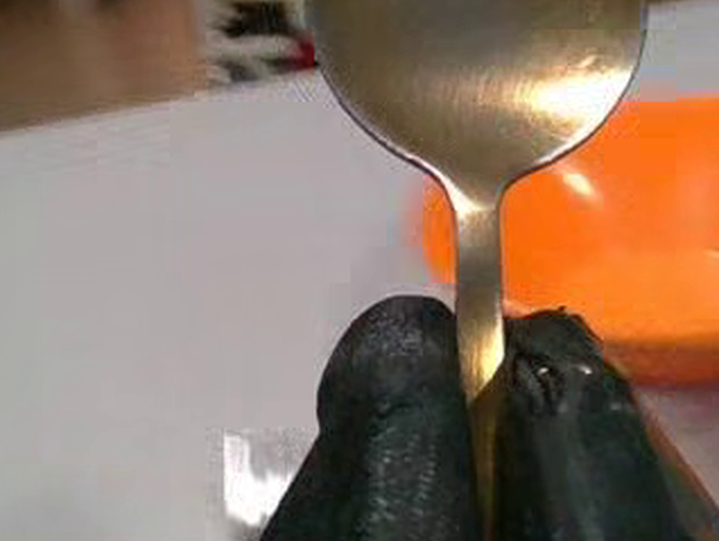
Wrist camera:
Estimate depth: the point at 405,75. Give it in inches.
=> It's about 4.4 in away.
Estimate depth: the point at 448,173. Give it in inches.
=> It's about 4.4 in away.
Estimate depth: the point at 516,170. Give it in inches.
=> It's about 4.3 in away.
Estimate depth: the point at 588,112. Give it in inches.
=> It's about 4.3 in away.
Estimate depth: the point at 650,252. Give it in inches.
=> It's about 15.1 in away.
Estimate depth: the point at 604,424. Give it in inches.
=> It's about 2.9 in away.
